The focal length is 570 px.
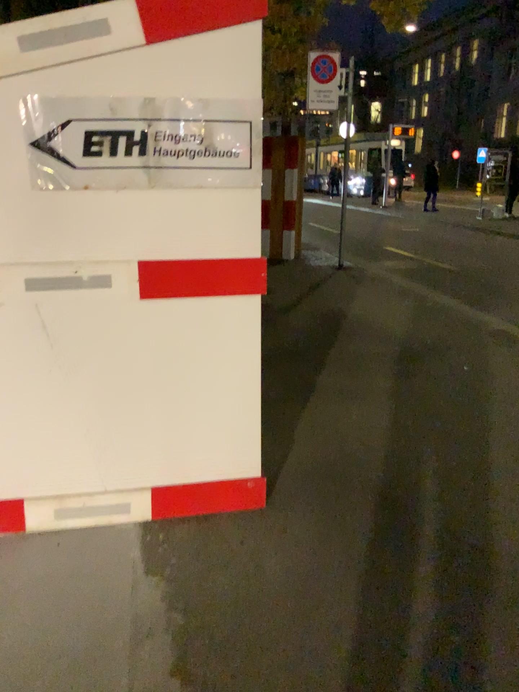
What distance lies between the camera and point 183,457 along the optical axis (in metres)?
2.42

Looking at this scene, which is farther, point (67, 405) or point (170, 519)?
point (170, 519)

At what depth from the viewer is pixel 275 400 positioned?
145 inches

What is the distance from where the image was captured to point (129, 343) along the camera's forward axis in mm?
2213

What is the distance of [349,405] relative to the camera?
12.0ft

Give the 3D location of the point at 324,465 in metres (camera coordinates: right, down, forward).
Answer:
(0.34, 0.64, 2.91)

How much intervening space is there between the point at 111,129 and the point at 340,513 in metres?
1.79

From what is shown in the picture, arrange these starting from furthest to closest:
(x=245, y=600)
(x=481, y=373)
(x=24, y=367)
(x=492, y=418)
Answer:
(x=481, y=373)
(x=492, y=418)
(x=24, y=367)
(x=245, y=600)

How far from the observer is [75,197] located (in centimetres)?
202

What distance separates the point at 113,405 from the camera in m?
2.27

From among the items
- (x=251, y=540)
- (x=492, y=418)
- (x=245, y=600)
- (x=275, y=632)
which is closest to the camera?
(x=275, y=632)

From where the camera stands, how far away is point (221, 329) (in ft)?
7.47

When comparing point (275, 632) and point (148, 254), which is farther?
point (148, 254)

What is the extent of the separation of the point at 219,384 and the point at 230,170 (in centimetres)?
84

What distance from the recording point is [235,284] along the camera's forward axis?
2.24m

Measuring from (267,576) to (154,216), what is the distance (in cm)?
138

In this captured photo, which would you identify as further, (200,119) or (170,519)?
(170,519)

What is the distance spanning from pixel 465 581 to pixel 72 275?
5.99 ft

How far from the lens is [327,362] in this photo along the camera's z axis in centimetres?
439

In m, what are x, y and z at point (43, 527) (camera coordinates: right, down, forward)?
(-0.88, 0.77, 2.33)

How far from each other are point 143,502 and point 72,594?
493 millimetres

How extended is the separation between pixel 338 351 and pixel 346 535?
94.8 inches

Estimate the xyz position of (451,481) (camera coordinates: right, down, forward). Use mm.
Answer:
(937, 693, 2775)
